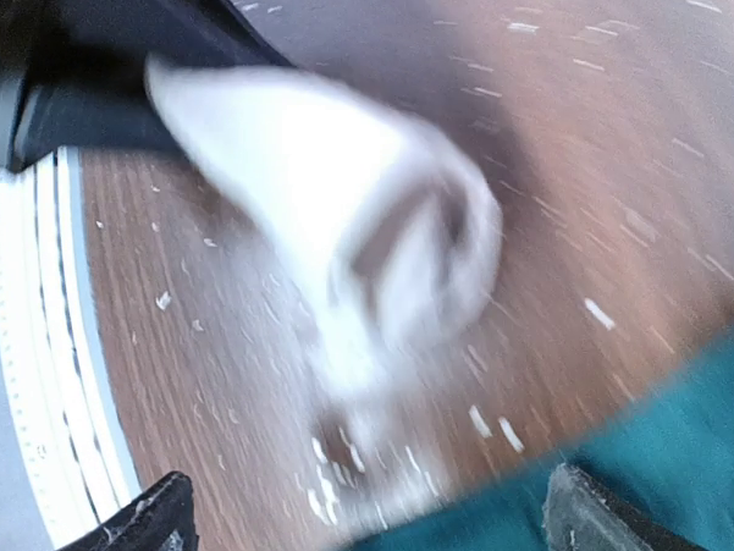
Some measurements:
What depth would a depth sensor at the camera report for the spot at pixel (522, 38) (meters)? 0.119
Distance of the spot at pixel (64, 309) from camera < 0.08 m? nope
how far between the spot at pixel (198, 132) and the spot at pixel (522, 38)
I need it in meters. 0.108
Tell me the distance from the viewpoint to the spot at pixel (518, 396). I need it in meters. 0.114
I want the one farther from the camera, the spot at pixel (282, 187) or the spot at pixel (490, 257). spot at pixel (490, 257)
Depth reading at the spot at pixel (628, 141) (meters)? 0.106
